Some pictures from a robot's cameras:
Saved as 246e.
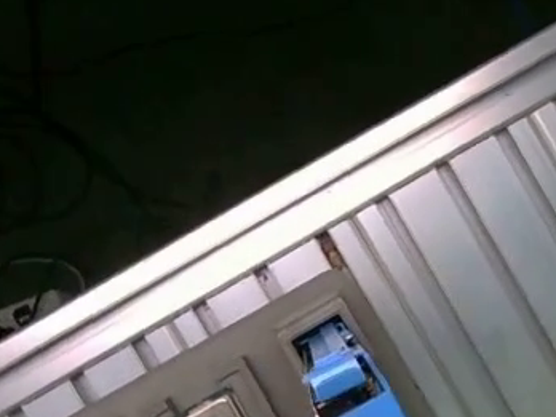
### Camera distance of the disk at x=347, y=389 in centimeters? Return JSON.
{"value_cm": 19.4}

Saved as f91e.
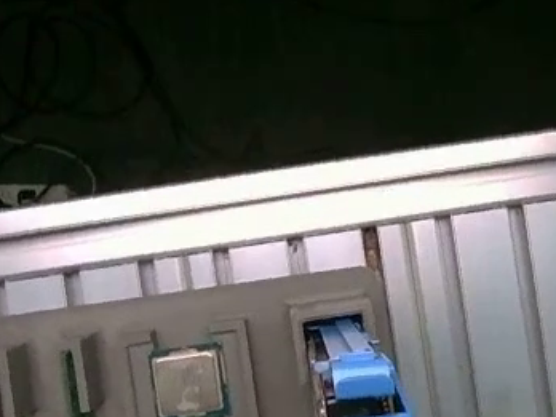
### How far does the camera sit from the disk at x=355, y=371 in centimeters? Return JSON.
{"value_cm": 17.5}

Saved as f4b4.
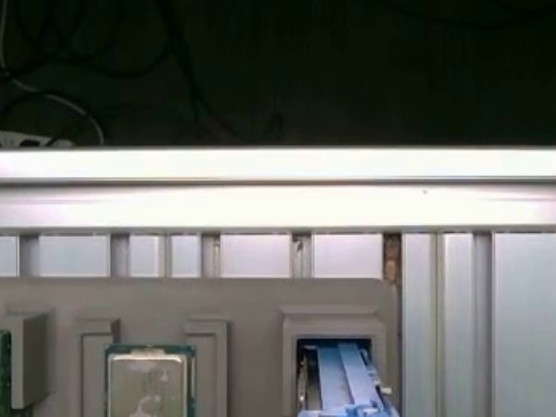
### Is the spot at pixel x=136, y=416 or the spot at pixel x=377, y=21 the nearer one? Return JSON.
{"value": "spot at pixel x=136, y=416"}

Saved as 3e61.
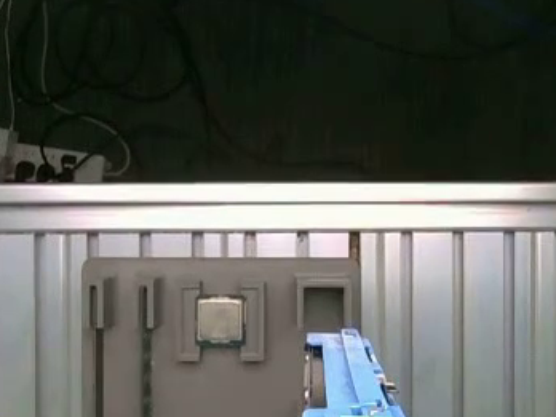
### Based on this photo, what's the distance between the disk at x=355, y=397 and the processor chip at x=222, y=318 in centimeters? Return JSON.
{"value_cm": 30.4}

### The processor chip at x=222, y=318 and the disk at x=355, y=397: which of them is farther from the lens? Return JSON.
{"value": "processor chip"}

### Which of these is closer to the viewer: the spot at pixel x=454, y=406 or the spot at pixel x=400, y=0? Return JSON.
{"value": "spot at pixel x=454, y=406"}

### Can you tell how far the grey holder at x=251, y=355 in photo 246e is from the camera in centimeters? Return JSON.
{"value_cm": 34.6}

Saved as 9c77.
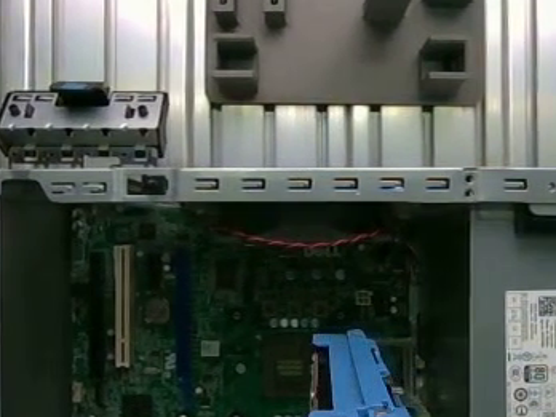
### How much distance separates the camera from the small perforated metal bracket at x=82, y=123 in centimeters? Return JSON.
{"value_cm": 34.9}

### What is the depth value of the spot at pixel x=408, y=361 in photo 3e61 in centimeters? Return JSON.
{"value_cm": 47.4}

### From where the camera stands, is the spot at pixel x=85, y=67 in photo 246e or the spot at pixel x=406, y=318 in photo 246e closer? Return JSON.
{"value": "spot at pixel x=406, y=318 in photo 246e"}

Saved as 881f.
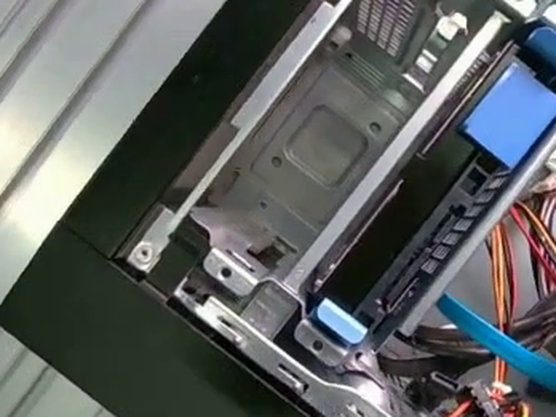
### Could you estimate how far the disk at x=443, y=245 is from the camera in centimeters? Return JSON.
{"value_cm": 19.9}

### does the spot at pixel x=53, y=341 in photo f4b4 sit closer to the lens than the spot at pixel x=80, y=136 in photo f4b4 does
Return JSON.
{"value": true}

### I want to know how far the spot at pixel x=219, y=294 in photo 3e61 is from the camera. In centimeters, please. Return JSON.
{"value_cm": 46.7}

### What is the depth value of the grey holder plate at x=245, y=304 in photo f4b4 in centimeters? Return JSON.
{"value_cm": 26.8}

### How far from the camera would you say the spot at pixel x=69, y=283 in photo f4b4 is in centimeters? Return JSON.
{"value_cm": 27.4}

